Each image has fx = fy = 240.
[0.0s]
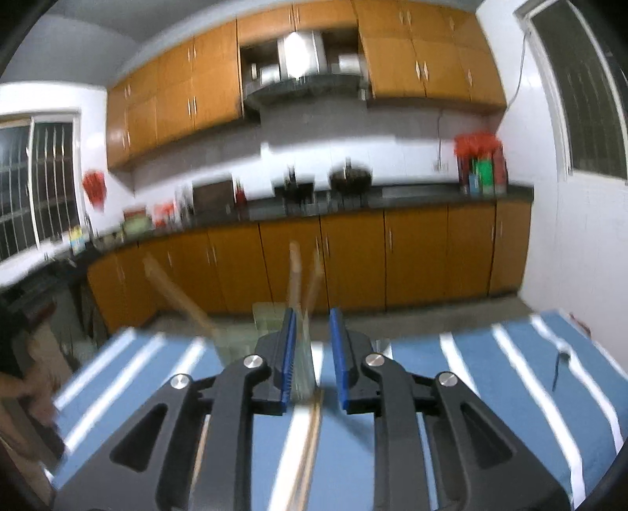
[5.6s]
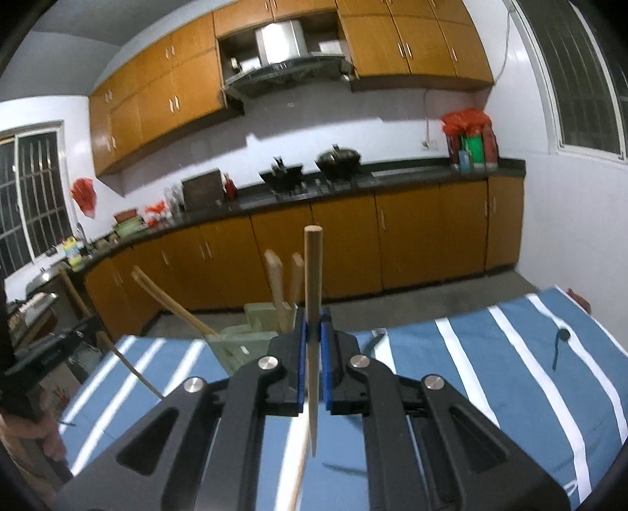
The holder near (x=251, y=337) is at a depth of 0.28 m.
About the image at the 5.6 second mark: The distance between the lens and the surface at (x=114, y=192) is 1.91 m.
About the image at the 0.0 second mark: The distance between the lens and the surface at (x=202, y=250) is 1.58 m.
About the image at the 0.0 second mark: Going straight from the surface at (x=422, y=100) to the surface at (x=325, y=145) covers 0.87 m.
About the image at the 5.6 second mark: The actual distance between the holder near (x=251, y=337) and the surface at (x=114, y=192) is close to 2.77 m.
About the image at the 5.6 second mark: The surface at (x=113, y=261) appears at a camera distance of 1.40 m.
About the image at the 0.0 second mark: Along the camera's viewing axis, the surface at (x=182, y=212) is 2.00 m out.
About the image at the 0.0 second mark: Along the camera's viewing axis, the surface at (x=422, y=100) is 1.37 m out.
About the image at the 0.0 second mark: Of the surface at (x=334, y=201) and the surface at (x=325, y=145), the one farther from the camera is the surface at (x=325, y=145).
